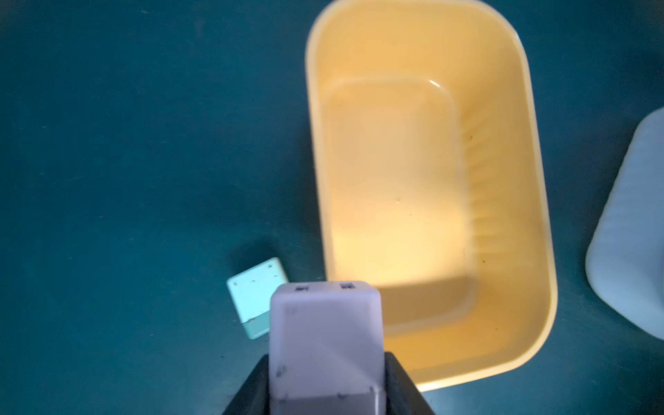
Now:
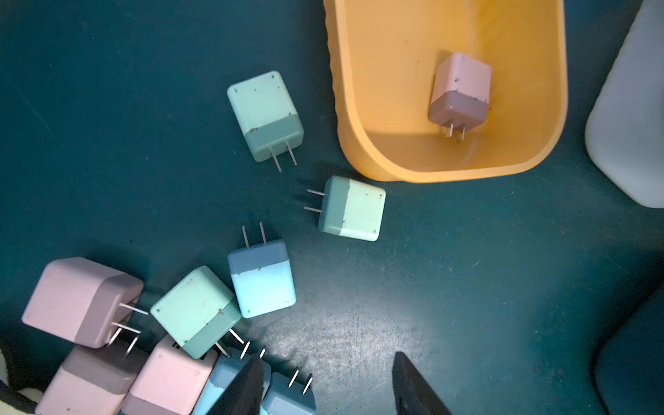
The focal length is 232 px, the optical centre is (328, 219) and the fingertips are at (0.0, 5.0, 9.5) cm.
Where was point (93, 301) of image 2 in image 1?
out of view
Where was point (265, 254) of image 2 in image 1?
out of view
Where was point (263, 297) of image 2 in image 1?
out of view
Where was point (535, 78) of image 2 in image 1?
[524, 257]
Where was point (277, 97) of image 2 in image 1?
[274, 285]
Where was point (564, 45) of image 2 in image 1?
[550, 239]
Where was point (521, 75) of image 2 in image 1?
[511, 247]
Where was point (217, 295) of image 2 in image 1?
out of view
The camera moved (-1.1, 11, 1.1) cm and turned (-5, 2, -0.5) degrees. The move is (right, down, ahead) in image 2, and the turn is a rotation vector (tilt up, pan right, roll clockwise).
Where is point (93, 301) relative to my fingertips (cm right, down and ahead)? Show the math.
In image 1: out of view, so can't triangulate
Depth ≈ 14.5 cm
Right of the camera ≈ -14.7 cm
Down from the camera ≈ 4.7 cm
Offset = (right, down, depth) − fingertips = (-14.7, 4.7, 14.5) − (0.0, 5.0, 9.5) = (-14.7, -0.3, 5.0) cm
Would closing now pinch that exact spot? no
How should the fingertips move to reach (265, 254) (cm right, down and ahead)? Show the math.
In image 1: out of view, so can't triangulate
Depth ≈ 16.6 cm
Right of the camera ≈ -4.5 cm
Down from the camera ≈ 2.3 cm
Offset = (right, down, depth) − fingertips = (-4.5, 2.3, 16.6) − (0.0, 5.0, 9.5) = (-4.5, -2.7, 7.1) cm
Would closing now pinch that exact spot? no
